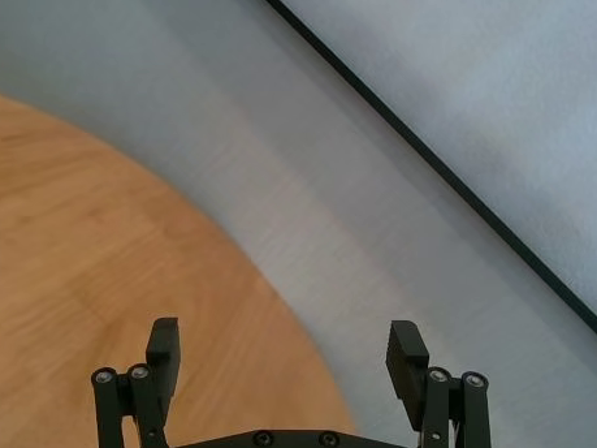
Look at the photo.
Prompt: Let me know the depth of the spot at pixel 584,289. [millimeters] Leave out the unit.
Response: 517

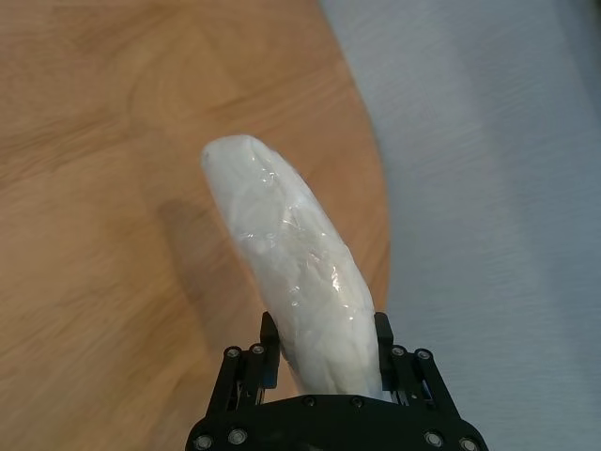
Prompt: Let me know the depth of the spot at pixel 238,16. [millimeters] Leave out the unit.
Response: 320

